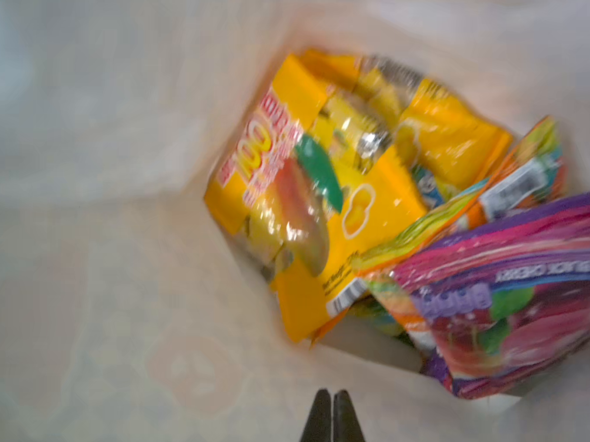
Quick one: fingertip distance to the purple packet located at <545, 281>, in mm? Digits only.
104
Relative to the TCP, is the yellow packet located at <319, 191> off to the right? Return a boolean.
False
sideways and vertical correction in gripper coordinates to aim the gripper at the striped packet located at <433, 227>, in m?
0.048 to the right and 0.025 up
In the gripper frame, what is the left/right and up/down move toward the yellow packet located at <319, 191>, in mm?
15 to the left and 25 up
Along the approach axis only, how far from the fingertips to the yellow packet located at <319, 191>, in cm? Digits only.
12.9
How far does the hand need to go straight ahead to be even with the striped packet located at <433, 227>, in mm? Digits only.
74
